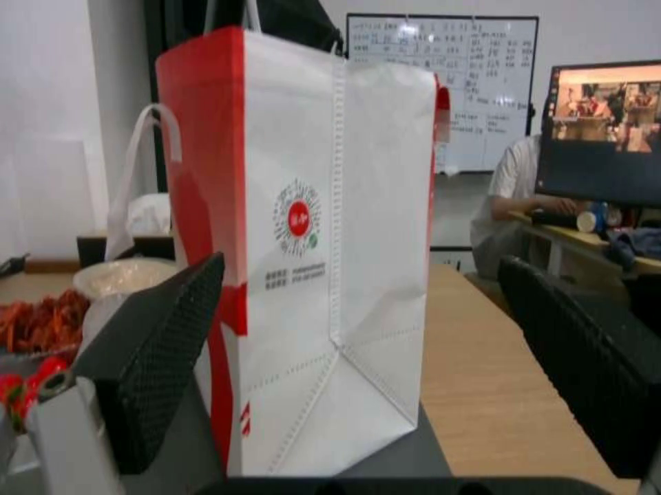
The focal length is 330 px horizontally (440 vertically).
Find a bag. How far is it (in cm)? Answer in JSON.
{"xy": [301, 177], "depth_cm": 24.7}
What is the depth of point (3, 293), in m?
0.663
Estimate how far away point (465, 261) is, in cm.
313.0
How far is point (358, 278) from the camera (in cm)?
29.1
